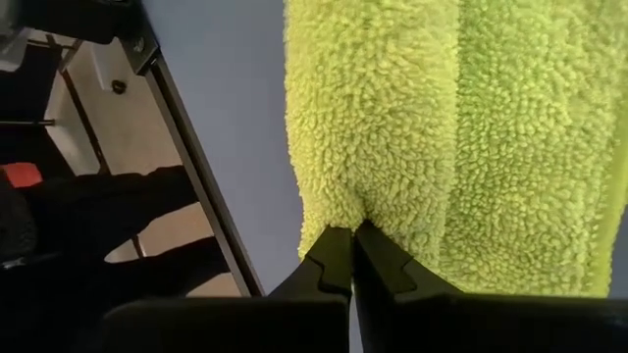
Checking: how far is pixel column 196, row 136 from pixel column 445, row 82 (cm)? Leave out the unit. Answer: 13
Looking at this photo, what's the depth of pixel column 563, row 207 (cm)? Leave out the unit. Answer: 9
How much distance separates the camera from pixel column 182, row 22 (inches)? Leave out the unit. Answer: 6
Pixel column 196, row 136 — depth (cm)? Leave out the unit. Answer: 17
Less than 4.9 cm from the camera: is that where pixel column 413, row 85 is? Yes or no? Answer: No
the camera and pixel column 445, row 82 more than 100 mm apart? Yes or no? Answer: No
